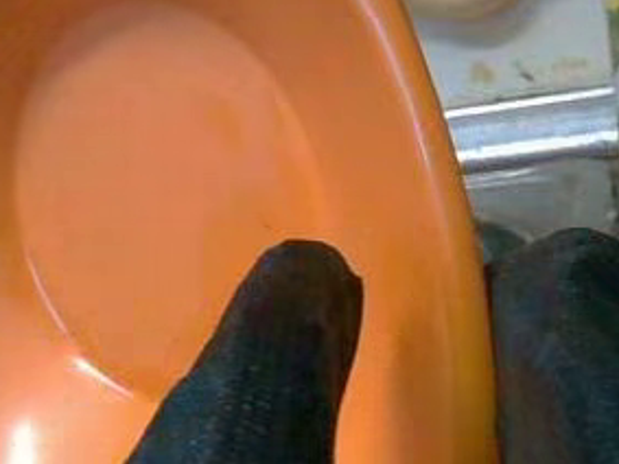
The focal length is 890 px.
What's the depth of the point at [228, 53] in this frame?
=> Around 6.2 inches.
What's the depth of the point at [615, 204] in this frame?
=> Around 17.3 inches.
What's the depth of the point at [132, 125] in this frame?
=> Around 7.3 inches.
